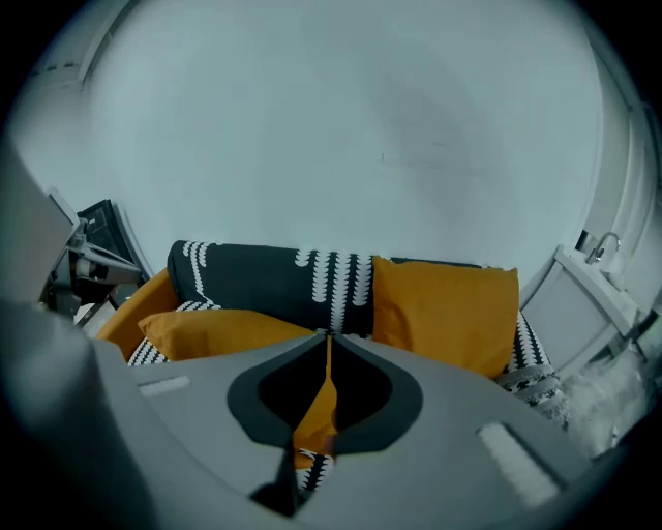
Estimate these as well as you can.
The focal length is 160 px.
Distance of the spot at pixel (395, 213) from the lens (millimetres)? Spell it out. Four hundred nineteen millimetres.
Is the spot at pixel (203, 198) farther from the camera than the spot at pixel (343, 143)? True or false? True.
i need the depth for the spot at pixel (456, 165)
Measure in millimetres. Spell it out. Three hundred fourteen millimetres.
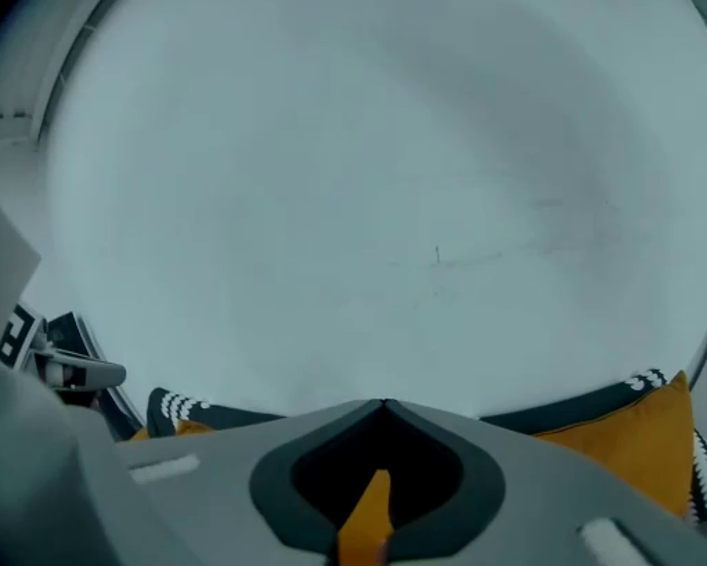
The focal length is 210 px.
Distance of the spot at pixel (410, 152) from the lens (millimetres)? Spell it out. Two hundred twenty-two millimetres.
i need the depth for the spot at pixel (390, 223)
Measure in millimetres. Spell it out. Two hundred fifty-one millimetres.
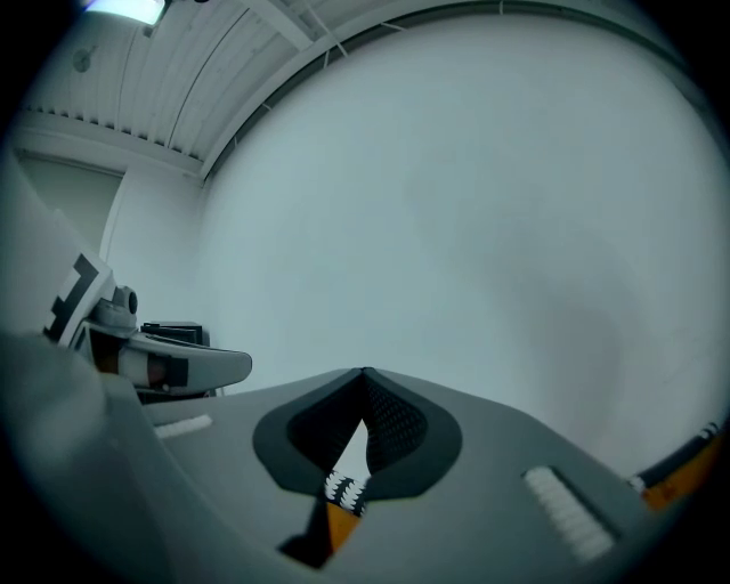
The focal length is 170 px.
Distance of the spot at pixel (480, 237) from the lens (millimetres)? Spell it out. Two hundred sixty-four millimetres.
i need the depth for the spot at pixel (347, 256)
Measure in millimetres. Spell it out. Three hundred ninety-one millimetres.
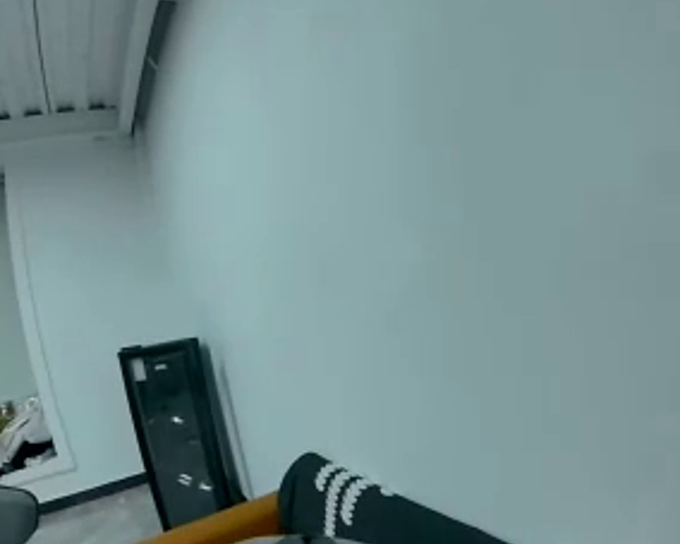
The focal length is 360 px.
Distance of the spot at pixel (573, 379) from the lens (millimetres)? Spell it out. Three hundred eighty-one millimetres.
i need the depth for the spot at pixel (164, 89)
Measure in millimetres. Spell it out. One thousand eight hundred seventy-four millimetres.
